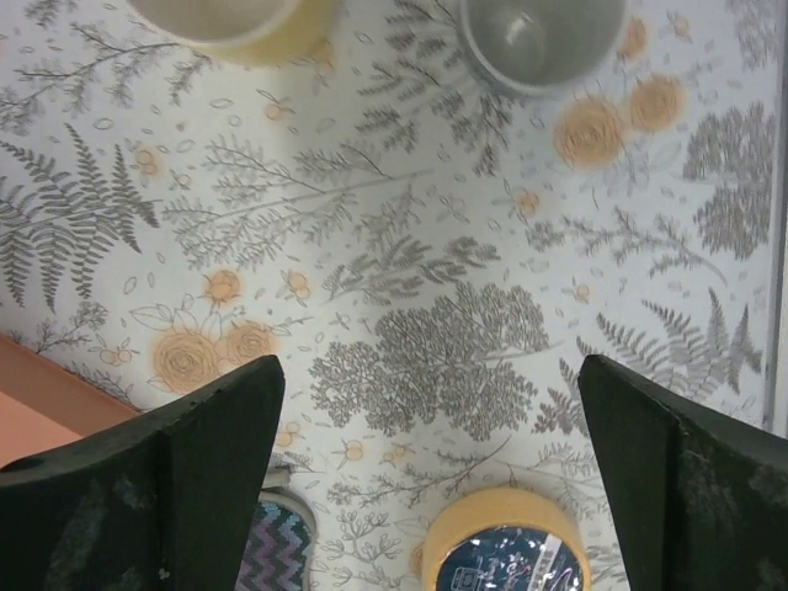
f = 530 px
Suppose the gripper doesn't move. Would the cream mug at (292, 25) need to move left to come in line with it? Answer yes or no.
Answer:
no
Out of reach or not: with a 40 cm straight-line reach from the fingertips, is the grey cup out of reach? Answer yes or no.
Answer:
no
